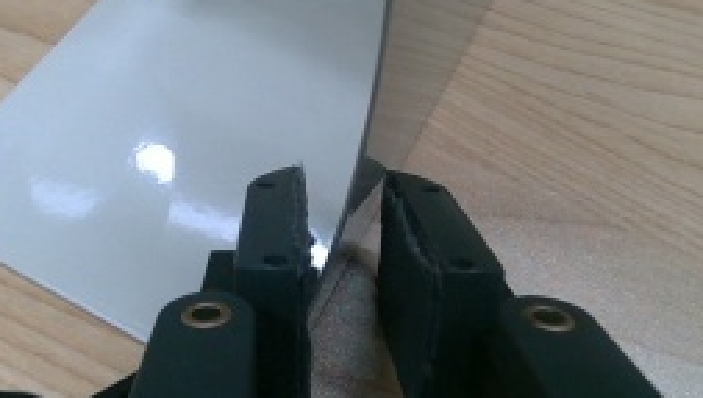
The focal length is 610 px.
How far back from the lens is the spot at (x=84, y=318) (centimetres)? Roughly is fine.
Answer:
The camera is 11 centimetres from the spot at (x=84, y=318).
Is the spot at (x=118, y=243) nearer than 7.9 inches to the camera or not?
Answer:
Yes.
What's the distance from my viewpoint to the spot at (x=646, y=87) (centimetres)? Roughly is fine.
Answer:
Roughly 14 centimetres from the viewpoint.
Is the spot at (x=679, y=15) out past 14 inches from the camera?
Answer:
No.
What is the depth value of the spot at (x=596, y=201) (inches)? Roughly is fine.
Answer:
It's 5 inches away.
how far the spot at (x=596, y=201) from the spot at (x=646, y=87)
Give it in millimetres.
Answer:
35 millimetres
